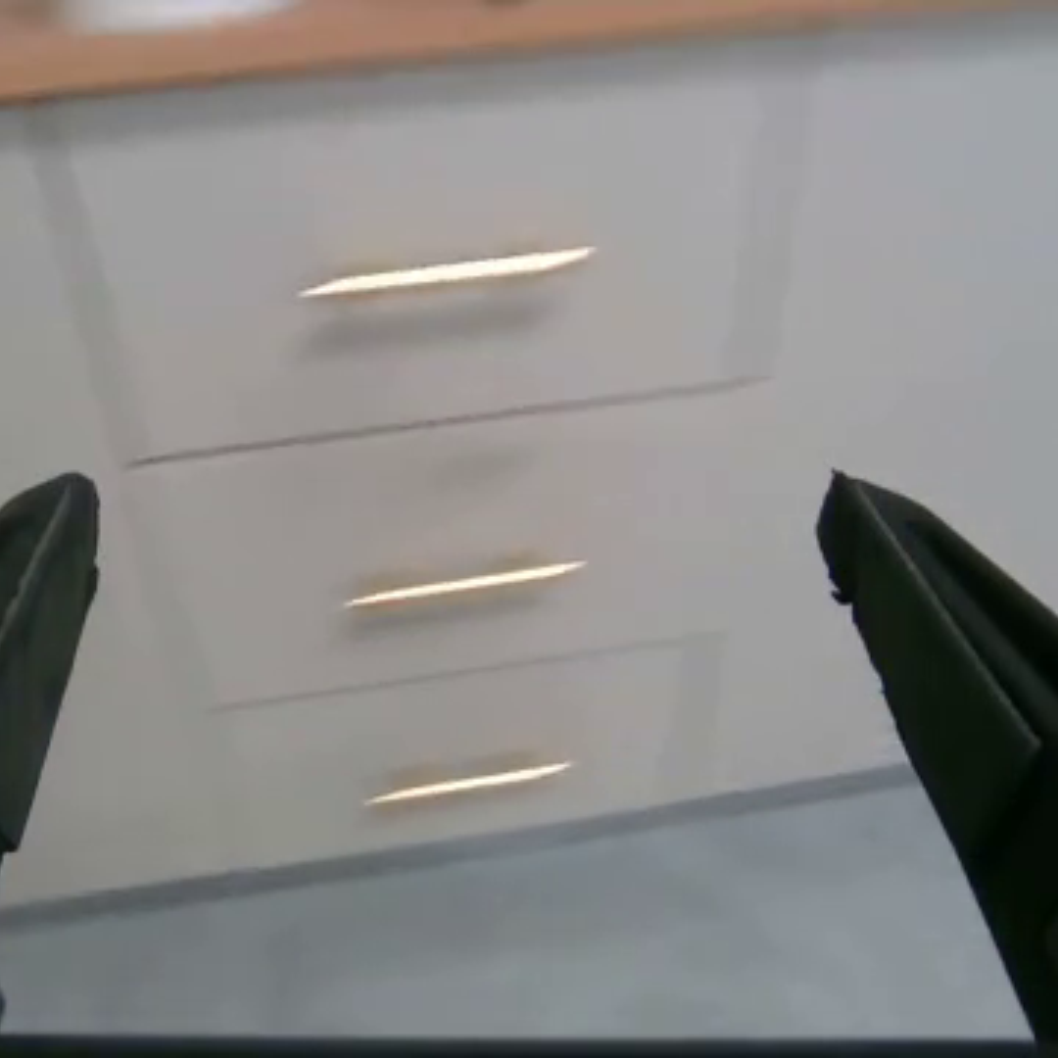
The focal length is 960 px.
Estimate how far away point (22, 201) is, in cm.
48.5
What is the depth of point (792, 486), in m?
0.663
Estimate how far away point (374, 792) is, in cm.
79.5
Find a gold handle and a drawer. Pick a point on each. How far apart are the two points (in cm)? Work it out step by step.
Gold handle: at (489, 268), depth ≈ 52.6 cm
Drawer: at (265, 189), depth ≈ 49.8 cm
Gap in the image plane ≈ 12.4 cm
Depth gap = 52.6 - 49.8 = 2.8 cm
Straight-line distance = √(gap in the image plane² + depth gap²) = √(12.4² + 2.8²) = 12.7 cm
